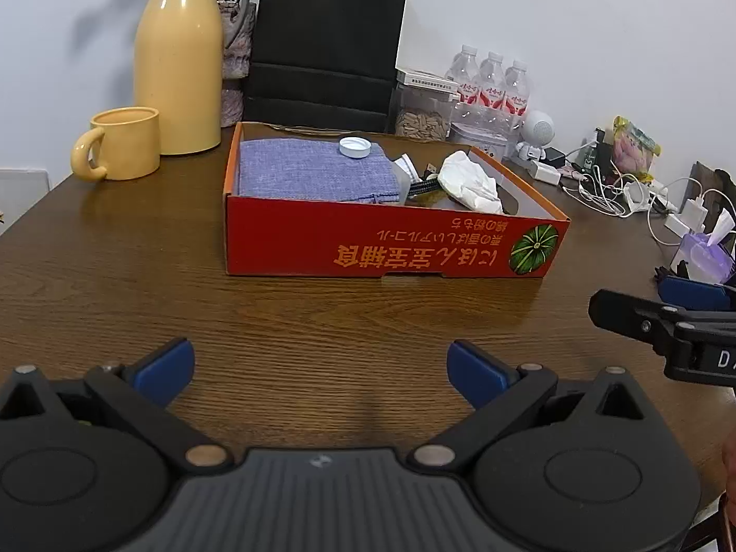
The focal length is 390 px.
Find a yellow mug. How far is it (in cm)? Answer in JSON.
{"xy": [122, 145], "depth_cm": 42.1}
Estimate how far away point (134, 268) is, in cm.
30.1
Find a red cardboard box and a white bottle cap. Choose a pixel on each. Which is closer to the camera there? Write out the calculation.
Red cardboard box: at (374, 239), depth ~ 30.6 cm
White bottle cap: at (354, 146), depth ~ 36.1 cm
Depths: 30.6 < 36.1
Closer to the camera: red cardboard box
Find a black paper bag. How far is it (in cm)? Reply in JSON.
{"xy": [326, 45], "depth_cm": 60.7}
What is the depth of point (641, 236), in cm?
54.3
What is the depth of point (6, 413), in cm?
6.0
